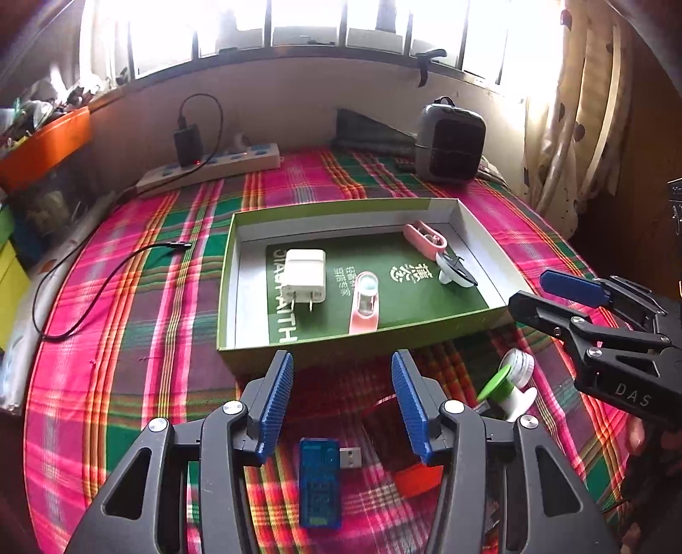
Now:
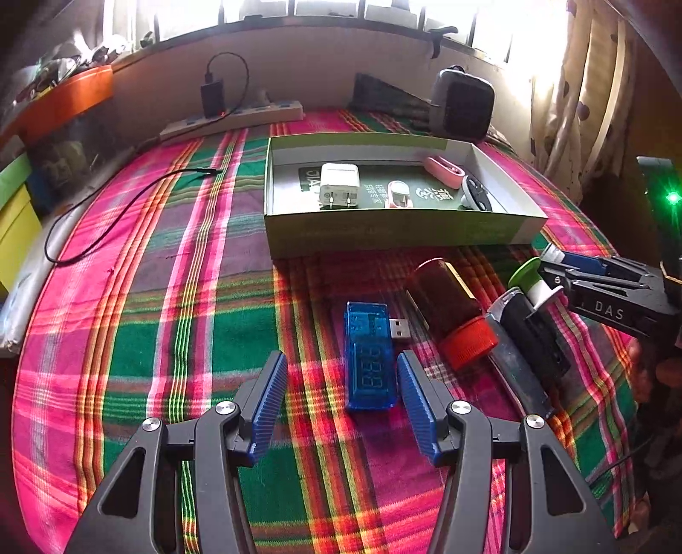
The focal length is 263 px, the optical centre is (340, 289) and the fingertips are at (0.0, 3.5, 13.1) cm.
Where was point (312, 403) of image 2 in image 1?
[273, 516]
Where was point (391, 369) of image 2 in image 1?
[338, 499]
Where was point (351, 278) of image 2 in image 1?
[311, 399]
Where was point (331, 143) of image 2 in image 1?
[300, 216]
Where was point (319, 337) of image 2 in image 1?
[278, 461]
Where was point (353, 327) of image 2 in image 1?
[306, 460]
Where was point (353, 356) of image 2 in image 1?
[304, 489]
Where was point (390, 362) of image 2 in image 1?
[338, 494]
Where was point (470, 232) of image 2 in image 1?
[443, 332]
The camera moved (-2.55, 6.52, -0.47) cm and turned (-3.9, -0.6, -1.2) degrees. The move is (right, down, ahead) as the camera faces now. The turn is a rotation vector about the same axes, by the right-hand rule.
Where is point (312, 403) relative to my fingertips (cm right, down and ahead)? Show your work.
Match in image 1: (273, 516)
Lens distortion: too large to triangulate
Depth ≈ 11.6 cm
Right of the camera ≈ -1.3 cm
Down from the camera ≈ 5.4 cm
From the fingertips = (right, down, depth) − fingertips = (-1.3, 5.4, 11.6) − (0.0, 3.5, 13.1) = (-1.3, 1.9, -1.5) cm
Between the fingers? maybe
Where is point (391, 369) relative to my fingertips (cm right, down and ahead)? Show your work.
Match in image 1: (338, 499)
Lens distortion: too large to triangulate
Depth ≈ 11.6 cm
Right of the camera ≈ 2.3 cm
Down from the camera ≈ 3.7 cm
From the fingertips = (right, down, depth) − fingertips = (2.3, 3.7, 11.6) − (0.0, 3.5, 13.1) = (2.3, 0.2, -1.5) cm
Between the fingers? maybe
